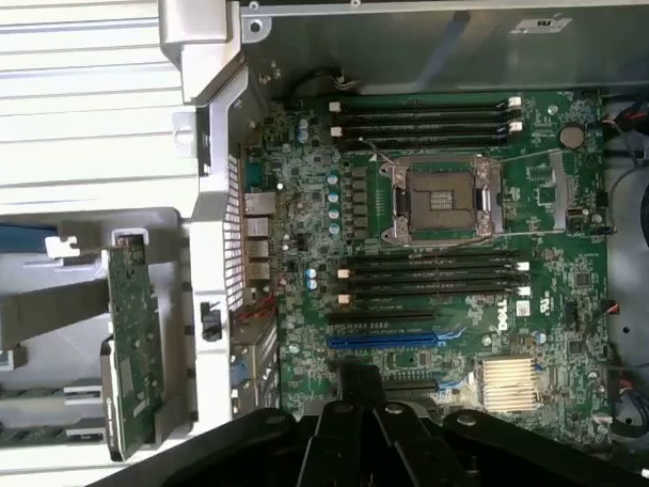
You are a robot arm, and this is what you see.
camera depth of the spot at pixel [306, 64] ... 29.2 cm
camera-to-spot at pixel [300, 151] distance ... 35.8 cm
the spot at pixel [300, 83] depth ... 31.6 cm
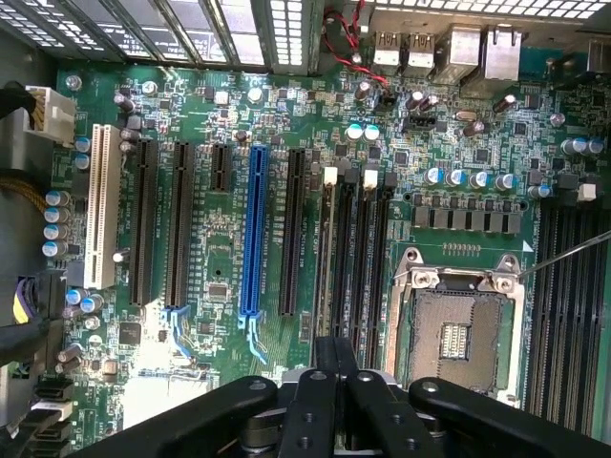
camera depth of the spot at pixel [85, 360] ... 20.9 cm
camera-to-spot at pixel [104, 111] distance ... 20.7 cm
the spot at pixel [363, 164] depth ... 21.0 cm
